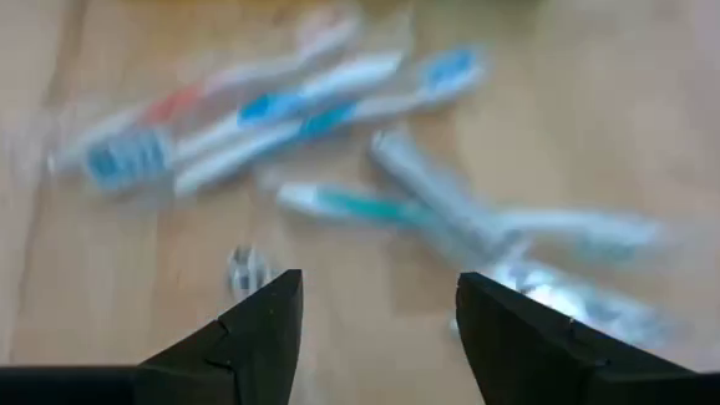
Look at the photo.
The sideways and vertical offset from the gripper's axis to the toothbrush at <451, 71> is 0.051 m to the right and 0.053 m up.
Only counting the approach direction, the toothbrush at <451, 71> is forward of the fingertip plane by 0.135 m.
